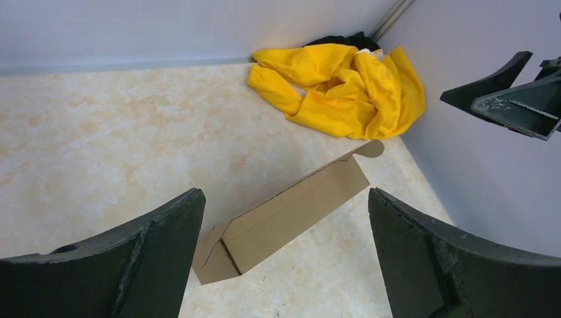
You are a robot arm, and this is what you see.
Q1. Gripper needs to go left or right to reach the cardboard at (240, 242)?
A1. For the cardboard at (240, 242), it's left.

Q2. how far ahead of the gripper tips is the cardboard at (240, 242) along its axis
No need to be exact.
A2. 6 centimeters along the approach axis.

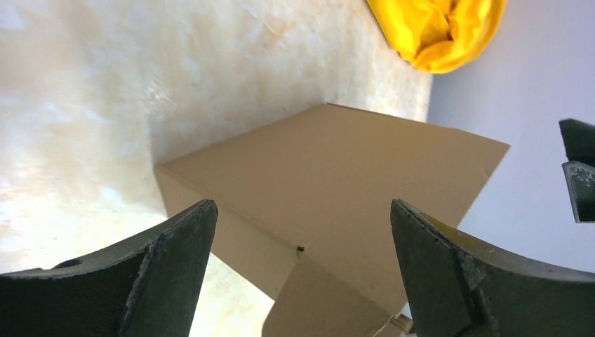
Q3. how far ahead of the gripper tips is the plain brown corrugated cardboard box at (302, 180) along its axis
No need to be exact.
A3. 7 centimeters along the approach axis.

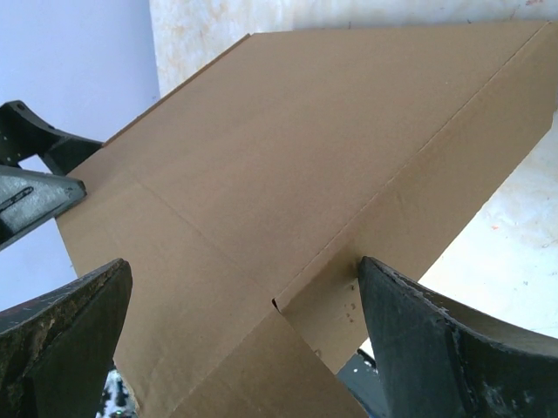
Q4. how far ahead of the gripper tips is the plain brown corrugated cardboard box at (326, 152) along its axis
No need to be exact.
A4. 5 centimeters along the approach axis.

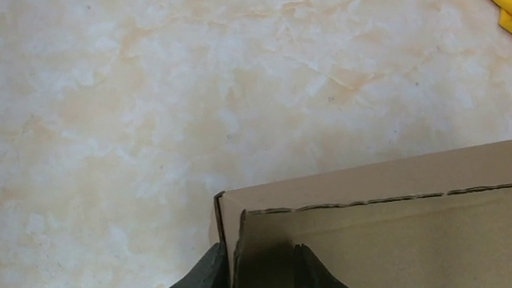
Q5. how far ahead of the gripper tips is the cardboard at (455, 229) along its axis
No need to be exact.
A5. 1 centimeter along the approach axis.

